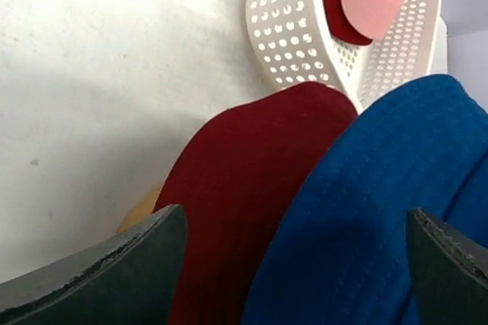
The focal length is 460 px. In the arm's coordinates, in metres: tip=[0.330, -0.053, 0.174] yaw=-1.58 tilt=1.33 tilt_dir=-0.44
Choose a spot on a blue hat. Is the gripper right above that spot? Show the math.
Blue hat: pixel (345, 239)
Going straight down, the gripper lands at: (31, 225)
Gap right in the picture ≈ 0.020 m
Gap up in the picture ≈ -0.007 m
Picture right, in the arm's axes = (cos(yaw), sin(yaw)) = (cos(-1.58), sin(-1.58)) = (-0.009, -1.000)
Picture up, in the arm's axes = (-sin(yaw), cos(yaw)) = (1.000, -0.009)
Move = gap right × picture right + gap up × picture up = 0.020 × (-0.009, -1.000) + (-0.007) × (1.000, -0.009) = (-0.007, -0.020) m
New position = tip + move = (0.330, -0.053) + (-0.007, -0.020) = (0.323, -0.073) m
Distance to move = √((-0.007)² + (-0.020)²) = 0.021 m
Lined up (within 0.02 m)? 0.021 ≥ 0.02, so no
